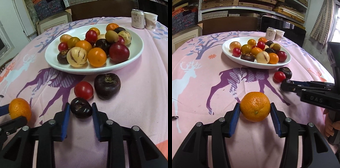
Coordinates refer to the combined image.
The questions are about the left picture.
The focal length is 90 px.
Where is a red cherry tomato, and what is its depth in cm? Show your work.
Pixel: (83, 90)
Edge pixels: (74, 86), (93, 93)
Apparent size = √((93 - 74)² + (93 - 86)²) = 20 px
Actual size ≈ 3.0 cm
Depth = focal length · actual size / apparent size = 90 · 3.0 / 20 = 13.5 cm
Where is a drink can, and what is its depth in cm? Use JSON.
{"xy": [137, 18], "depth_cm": 25.2}
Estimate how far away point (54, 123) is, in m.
0.077
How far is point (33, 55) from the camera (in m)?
0.324
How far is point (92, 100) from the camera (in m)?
0.140
